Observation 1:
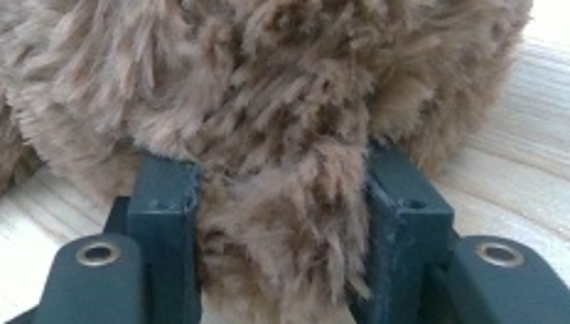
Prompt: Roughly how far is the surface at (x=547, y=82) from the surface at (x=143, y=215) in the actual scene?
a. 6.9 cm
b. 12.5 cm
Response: b

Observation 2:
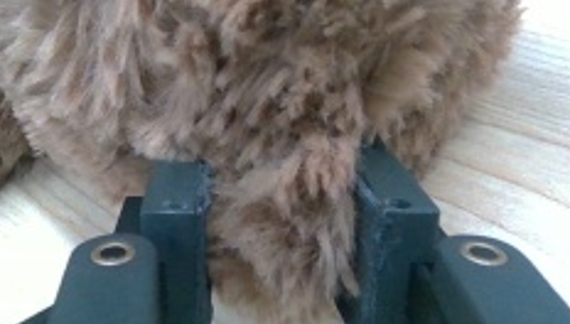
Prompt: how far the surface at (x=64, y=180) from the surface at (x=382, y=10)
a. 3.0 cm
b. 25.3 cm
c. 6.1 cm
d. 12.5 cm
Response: d

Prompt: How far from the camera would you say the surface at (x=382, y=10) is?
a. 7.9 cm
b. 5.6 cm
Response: a

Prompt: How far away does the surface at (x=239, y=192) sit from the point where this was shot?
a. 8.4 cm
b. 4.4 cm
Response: a

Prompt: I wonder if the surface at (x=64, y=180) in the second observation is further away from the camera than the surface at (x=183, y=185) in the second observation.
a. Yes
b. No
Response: a

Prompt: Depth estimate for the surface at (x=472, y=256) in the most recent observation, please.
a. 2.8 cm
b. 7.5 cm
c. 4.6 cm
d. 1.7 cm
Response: b

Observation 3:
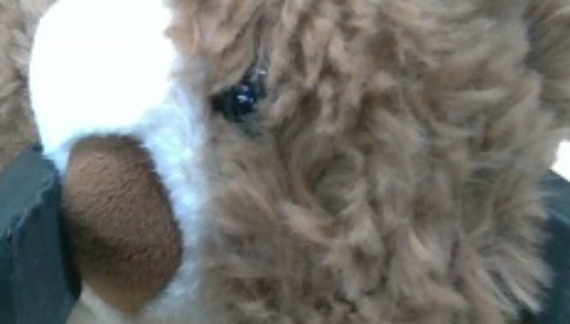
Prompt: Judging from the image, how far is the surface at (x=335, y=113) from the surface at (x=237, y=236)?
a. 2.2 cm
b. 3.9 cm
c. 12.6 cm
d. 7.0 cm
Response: a

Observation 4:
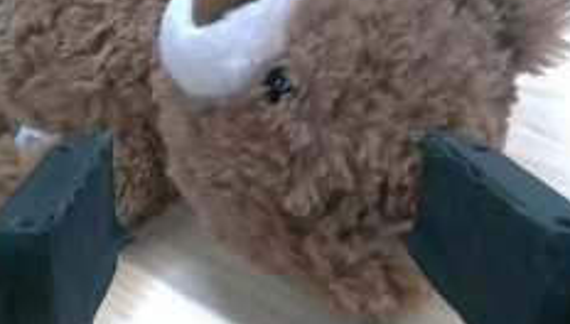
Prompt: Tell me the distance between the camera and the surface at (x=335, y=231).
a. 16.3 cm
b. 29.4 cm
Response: a

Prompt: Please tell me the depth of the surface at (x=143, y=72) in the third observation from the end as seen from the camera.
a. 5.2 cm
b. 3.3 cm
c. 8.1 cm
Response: c

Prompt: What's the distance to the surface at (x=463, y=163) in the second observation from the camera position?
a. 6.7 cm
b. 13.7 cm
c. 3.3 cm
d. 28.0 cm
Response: b

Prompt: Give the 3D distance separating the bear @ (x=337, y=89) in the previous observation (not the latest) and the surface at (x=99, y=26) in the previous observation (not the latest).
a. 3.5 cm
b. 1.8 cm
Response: a

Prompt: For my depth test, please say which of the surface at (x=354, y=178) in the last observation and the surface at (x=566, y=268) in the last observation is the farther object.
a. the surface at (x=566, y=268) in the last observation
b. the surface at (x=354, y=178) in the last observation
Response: b

